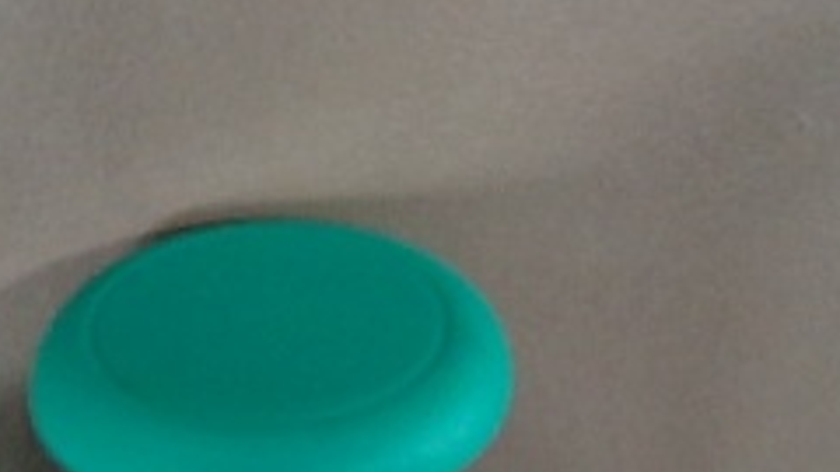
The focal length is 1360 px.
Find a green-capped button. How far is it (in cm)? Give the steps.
Position in the image: (253, 382)
Opposite edges: (33, 381), (509, 381)
Size in the image = 509 − 33 = 476 px
Actual size ≈ 3.8 cm
Depth = focal length × actual size ÷ size in the image = 1360 × 3.8 ÷ 476 = 10.9 cm
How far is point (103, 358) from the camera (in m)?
0.107
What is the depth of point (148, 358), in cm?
10.7
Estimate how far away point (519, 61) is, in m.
0.124
